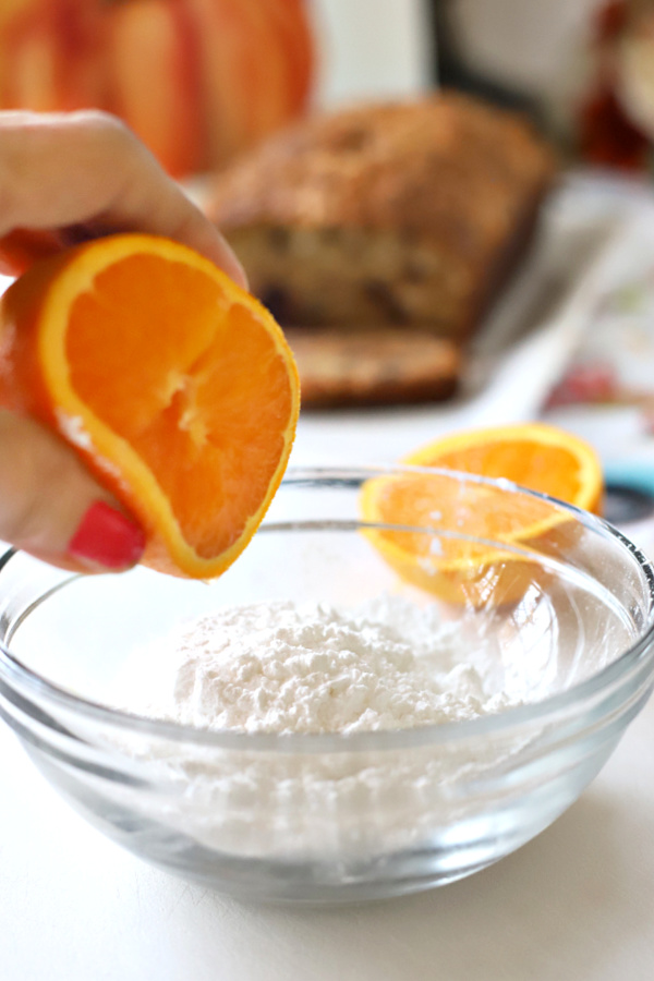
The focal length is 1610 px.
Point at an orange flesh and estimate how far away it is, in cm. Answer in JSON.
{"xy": [186, 389], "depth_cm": 34.2}
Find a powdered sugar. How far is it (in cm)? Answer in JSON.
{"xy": [316, 698], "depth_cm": 33.6}
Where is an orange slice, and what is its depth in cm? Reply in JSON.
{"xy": [483, 510], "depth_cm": 41.1}
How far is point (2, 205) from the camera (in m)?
0.331
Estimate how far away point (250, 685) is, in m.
0.341
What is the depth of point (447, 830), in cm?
30.6
